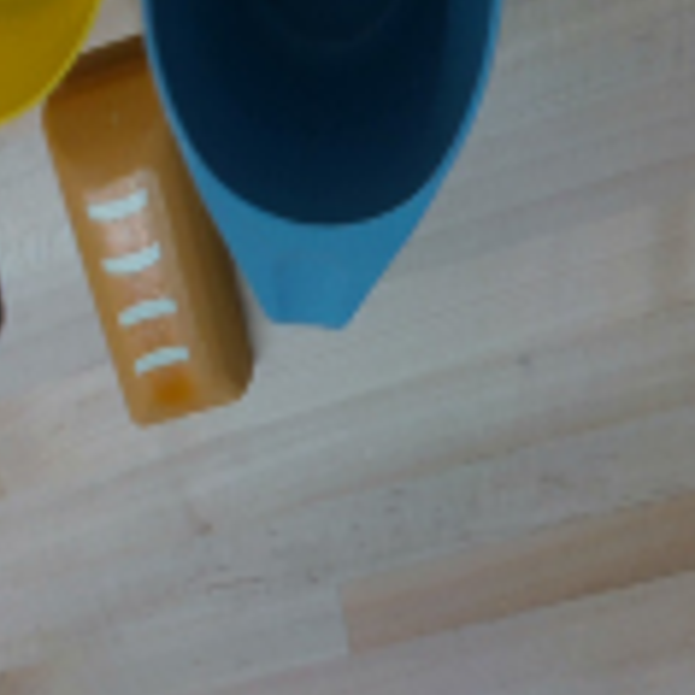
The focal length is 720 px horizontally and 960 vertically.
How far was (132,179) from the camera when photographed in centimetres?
24.5

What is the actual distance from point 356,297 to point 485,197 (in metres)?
0.097

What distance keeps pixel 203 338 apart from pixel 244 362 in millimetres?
22

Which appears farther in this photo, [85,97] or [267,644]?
[267,644]

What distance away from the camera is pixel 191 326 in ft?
0.871

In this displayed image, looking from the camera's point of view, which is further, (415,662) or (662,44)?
(415,662)

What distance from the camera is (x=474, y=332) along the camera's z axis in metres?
0.293

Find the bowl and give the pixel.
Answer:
[26,38]

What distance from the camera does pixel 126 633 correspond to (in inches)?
13.74

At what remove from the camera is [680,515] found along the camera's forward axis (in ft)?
1.074

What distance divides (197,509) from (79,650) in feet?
0.288

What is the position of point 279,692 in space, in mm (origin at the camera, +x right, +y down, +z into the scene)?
(-34, 129, 364)

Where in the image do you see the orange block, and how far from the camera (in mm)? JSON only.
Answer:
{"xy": [150, 267], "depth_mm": 256}

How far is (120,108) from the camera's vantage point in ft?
0.797

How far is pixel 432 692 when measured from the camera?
36.5 centimetres

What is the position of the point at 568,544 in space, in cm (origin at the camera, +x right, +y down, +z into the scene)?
(10.1, 6.8, 33.3)

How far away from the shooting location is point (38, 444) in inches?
12.23

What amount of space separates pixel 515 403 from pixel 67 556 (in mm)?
206
